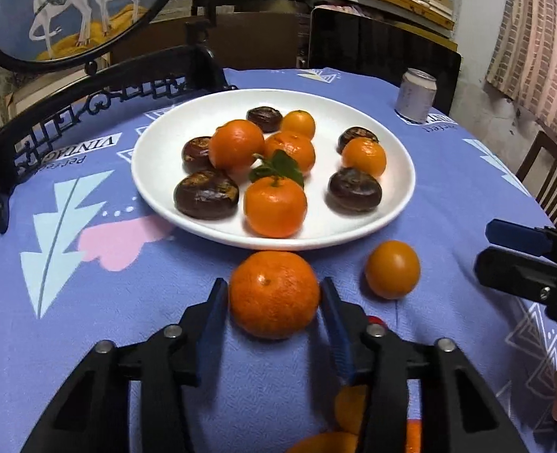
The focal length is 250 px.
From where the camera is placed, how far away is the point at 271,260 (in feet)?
0.381

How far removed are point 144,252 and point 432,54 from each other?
4.864 ft

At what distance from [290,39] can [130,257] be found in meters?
1.082

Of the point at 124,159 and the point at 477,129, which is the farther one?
the point at 477,129

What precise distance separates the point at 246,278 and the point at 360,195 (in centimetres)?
10.4

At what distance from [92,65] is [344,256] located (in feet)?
1.194

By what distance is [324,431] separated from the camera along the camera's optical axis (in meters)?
0.093

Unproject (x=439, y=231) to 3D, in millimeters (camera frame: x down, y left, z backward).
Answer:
(5, -148, -192)

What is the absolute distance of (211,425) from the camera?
0.301ft

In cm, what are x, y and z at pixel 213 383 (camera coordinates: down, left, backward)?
(8.3, 3.4, -10.7)

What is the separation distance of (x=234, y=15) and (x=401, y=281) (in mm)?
1089

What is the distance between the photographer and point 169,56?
0.271 meters

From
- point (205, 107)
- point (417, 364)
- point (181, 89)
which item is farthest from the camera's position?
point (181, 89)

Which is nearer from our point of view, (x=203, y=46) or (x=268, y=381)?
(x=268, y=381)

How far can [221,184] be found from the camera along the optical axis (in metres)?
0.161

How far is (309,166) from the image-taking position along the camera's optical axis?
19.4 centimetres

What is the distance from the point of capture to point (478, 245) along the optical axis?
0.599 ft

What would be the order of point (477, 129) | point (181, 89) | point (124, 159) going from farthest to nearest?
point (477, 129), point (181, 89), point (124, 159)

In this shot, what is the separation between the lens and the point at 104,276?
139 millimetres

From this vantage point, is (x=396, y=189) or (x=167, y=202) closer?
(x=167, y=202)

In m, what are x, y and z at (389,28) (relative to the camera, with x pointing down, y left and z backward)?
(-0.922, -0.526, -0.783)

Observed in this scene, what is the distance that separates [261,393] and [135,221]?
0.507 feet

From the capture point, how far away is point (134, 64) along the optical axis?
23.9 cm
